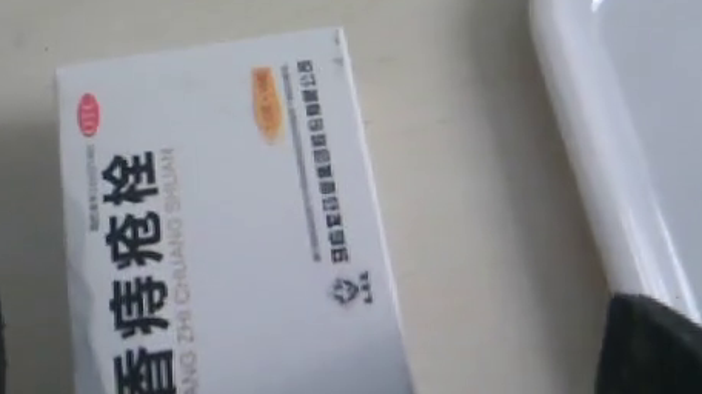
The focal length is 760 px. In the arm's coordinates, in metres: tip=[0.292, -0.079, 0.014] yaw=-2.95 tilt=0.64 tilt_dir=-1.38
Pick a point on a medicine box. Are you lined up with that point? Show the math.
Medicine box: at (237, 299)
Where the gripper would land if lowered straight down: (313, 344)
Error right in the image ≈ -0.014 m
Error up in the image ≈ 0.008 m
Image right, in the arm's axes = (cos(yaw), sin(yaw)) = (cos(-2.95), sin(-2.95)) = (-0.982, -0.190)
Image up, in the arm's axes = (-sin(yaw), cos(yaw)) = (0.190, -0.982)
Move = error right * image right + error up * image up = -0.014 * (-0.982, -0.190) + 0.008 * (0.190, -0.982) = (0.015, -0.005) m
Target = tip + move = (0.292, -0.079) + (0.015, -0.005) = (0.307, -0.084) m
Length of the move = sqrt(0.015^2 + (-0.005)^2) = 0.016 m
Lined up (within 0.02 m)? 0.016 < 0.02, so yes
